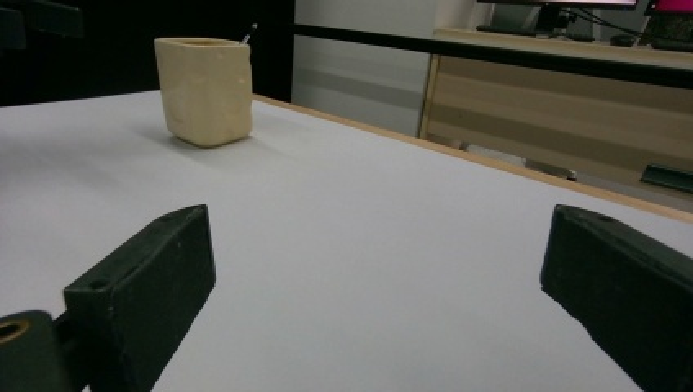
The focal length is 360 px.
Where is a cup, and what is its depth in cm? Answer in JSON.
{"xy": [203, 64], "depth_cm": 36.1}
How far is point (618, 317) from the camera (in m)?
0.077
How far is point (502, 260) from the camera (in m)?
0.258
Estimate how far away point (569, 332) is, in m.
0.201
